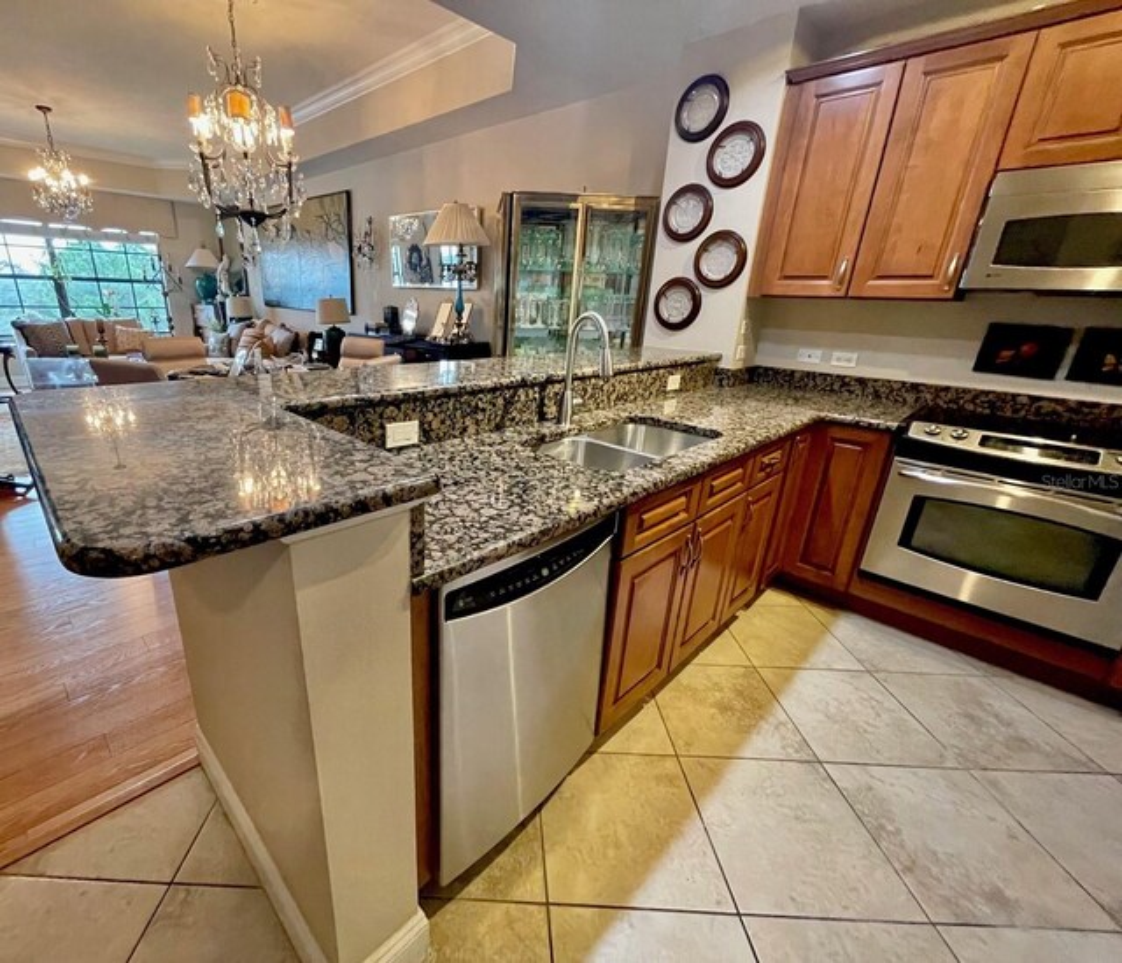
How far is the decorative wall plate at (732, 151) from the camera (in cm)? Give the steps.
Opposite edges: (736, 121), (736, 187)
Actual span ≈ 31.6 cm
Span in the image = 187 - 121 = 66 px
Focal length ≈ 500 px
Distance = focal length * actual span / span in the image = 500 * 31.6 / 66 = 239.4 cm
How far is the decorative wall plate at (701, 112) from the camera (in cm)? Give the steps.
Opposite edges: (701, 75), (701, 142)
Actual span ≈ 32.4 cm
Span in the image = 142 - 75 = 67 px
Distance = focal length * actual span / span in the image = 500 * 32.4 / 67 = 241.8 cm
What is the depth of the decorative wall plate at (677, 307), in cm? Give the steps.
Opposite edges: (677, 276), (677, 331)
Actual span ≈ 30.6 cm
Span in the image = 331 - 276 = 55 px
Distance = focal length * actual span / span in the image = 500 * 30.6 / 55 = 278.2 cm
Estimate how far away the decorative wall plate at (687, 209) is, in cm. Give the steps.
Opposite edges: (687, 184), (687, 242)
Actual span ≈ 30.5 cm
Span in the image = 242 - 184 = 58 px
Distance = focal length * actual span / span in the image = 500 * 30.5 / 58 = 262.9 cm
